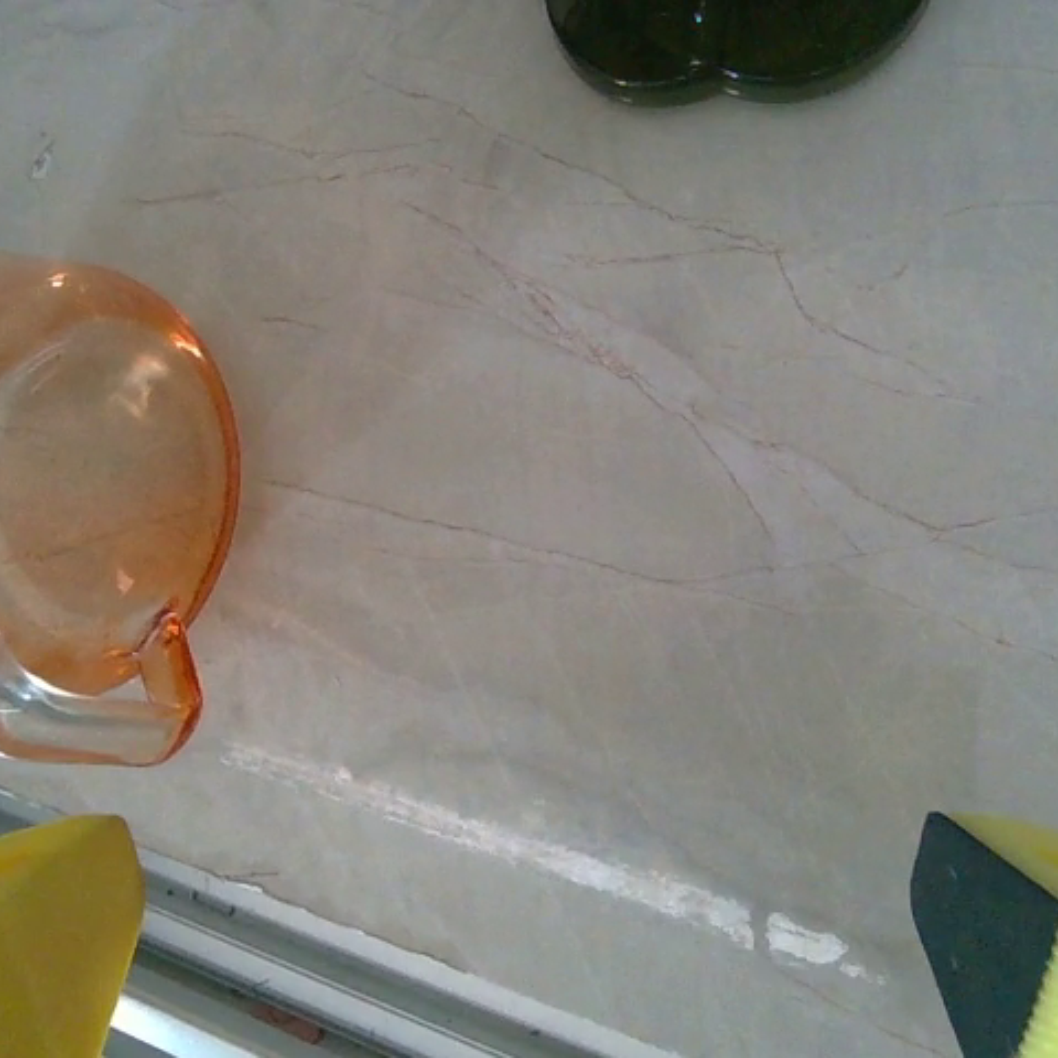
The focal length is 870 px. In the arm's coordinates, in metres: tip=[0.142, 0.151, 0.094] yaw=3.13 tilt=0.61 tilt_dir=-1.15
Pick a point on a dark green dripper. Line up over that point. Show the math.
Dark green dripper: at (735, 45)
Spot straight below the gripper: (644, 739)
Offset right in the image ≈ 0.022 m
Offset up in the image ≈ 0.133 m
Image right, in the arm's axes = (cos(yaw), sin(yaw)) = (cos(3.13), sin(3.13)) = (-1.000, 0.012)
Image up, in the arm's axes = (-sin(yaw), cos(yaw)) = (-0.012, -1.000)
Move = offset right * image right + offset up * image up = 0.022 * (-1.000, 0.012) + 0.133 * (-0.012, -1.000) = (-0.024, -0.133) m
Goal = tip + move = (0.142, 0.151) + (-0.024, -0.133) = (0.118, 0.018) m
Distance to move = sqrt((-0.024)^2 + (-0.133)^2) = 0.135 m
Lined up to begin with (within 0.02 m)? 0.135 >= 0.02, so no
